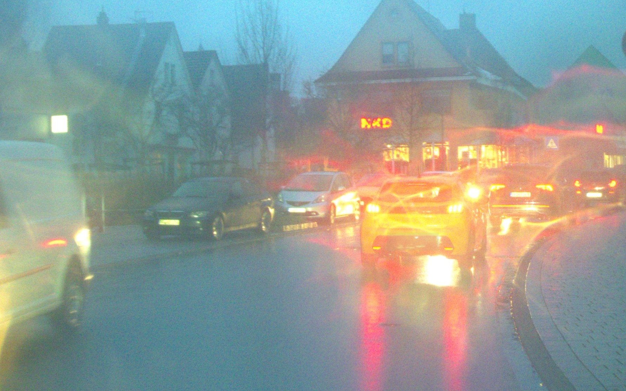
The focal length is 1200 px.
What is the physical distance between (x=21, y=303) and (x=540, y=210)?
21767 mm

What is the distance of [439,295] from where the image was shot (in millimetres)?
17549

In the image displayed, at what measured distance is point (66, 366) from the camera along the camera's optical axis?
1101cm

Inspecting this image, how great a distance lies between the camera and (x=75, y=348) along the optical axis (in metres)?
10.7

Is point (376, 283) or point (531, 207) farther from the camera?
point (531, 207)

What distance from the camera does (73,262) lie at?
437 inches

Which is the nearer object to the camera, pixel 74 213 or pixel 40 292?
pixel 40 292

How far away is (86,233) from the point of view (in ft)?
38.0

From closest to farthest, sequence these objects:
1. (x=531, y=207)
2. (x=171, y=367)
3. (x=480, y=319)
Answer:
(x=171, y=367)
(x=480, y=319)
(x=531, y=207)

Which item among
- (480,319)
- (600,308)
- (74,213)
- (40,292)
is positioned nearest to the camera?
(40,292)

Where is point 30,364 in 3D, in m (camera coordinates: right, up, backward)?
(-2.26, -1.34, -9.64)

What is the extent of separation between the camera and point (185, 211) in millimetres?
26766

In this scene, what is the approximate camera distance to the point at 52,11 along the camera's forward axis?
18946mm

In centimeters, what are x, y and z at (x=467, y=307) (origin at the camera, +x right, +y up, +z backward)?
(224, -162, -1751)

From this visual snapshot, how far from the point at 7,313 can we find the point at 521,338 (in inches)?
182

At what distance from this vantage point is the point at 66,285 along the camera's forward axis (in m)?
10.9

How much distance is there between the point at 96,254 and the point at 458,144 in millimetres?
64068

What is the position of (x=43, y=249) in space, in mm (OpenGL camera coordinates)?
(-2318, -460, -10339)

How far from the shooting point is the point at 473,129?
2932 inches

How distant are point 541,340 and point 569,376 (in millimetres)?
1832

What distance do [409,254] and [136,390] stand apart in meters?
9.60

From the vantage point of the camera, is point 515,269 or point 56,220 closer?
point 56,220

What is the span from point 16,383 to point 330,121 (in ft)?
153
